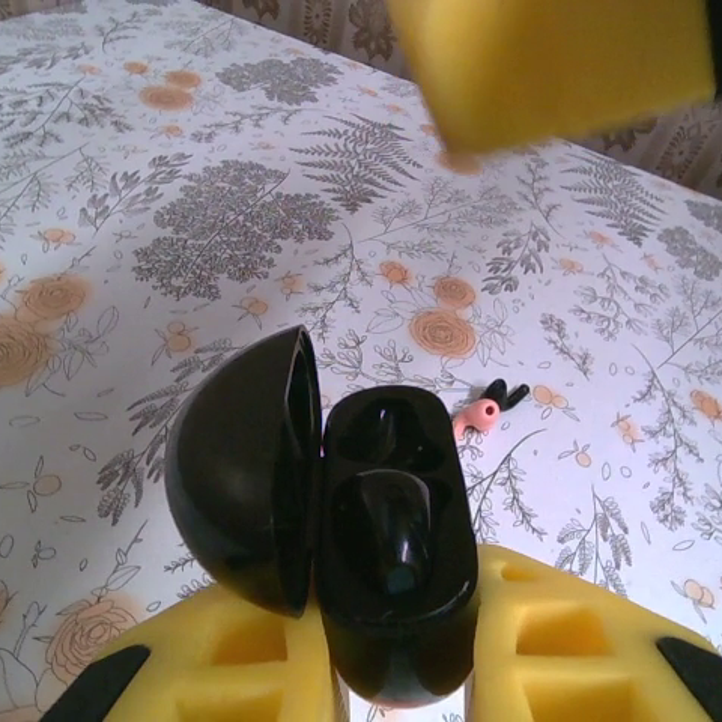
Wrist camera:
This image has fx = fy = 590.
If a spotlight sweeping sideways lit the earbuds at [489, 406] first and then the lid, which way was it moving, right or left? Left.
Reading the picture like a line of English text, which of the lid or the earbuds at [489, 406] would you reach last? The earbuds.
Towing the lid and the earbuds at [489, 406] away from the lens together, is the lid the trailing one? Yes.
